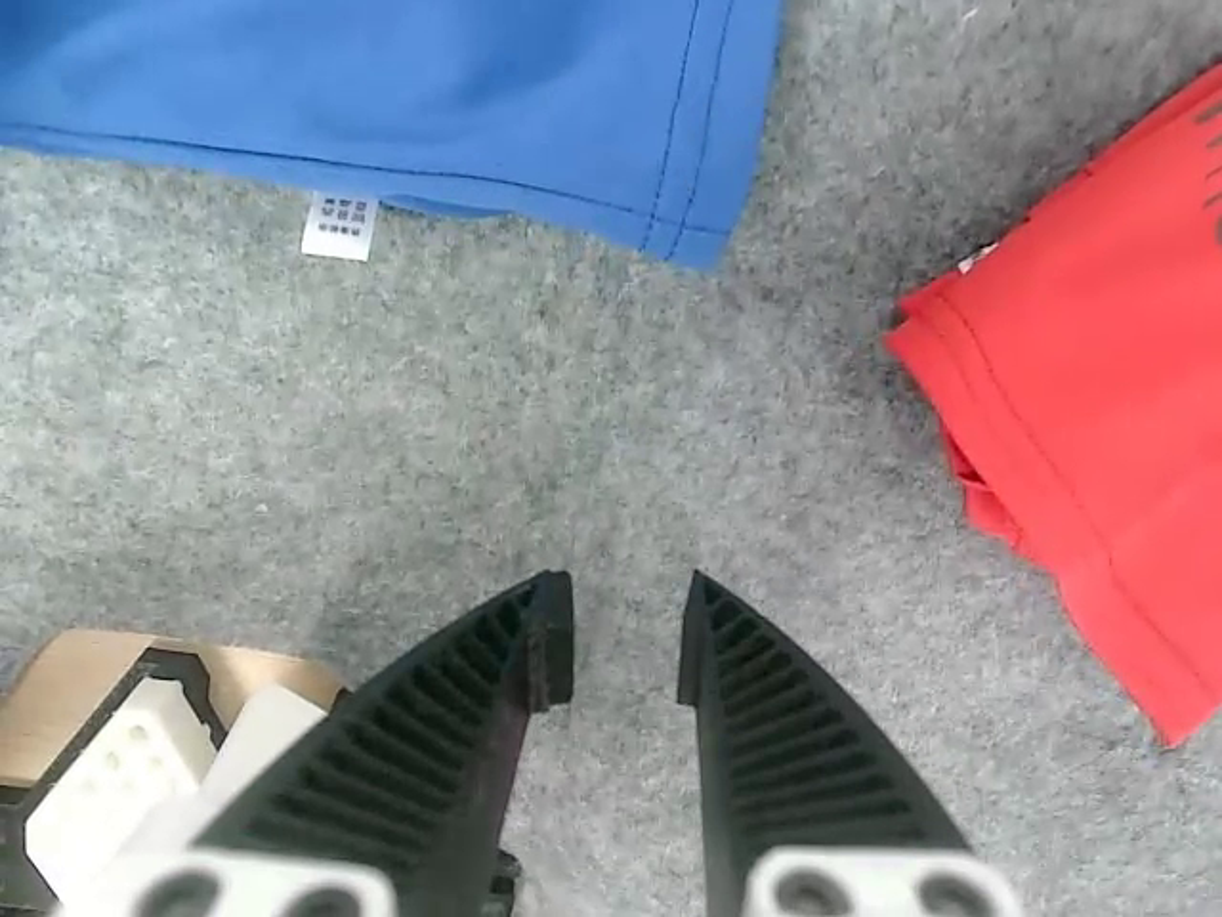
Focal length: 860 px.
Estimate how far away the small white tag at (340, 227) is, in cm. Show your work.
Physical size ~ 1.6 cm
Endpoints: (305, 223), (373, 231)
Size in pixels = sqrt((373 - 305)**2 + (231 - 223)**2) = 68 px
Distance = focal length * physical size / size in pixels = 860 * 1.6 / 68 = 20.2 cm
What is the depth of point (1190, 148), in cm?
19.1
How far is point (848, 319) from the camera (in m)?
0.219
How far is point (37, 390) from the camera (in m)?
0.207
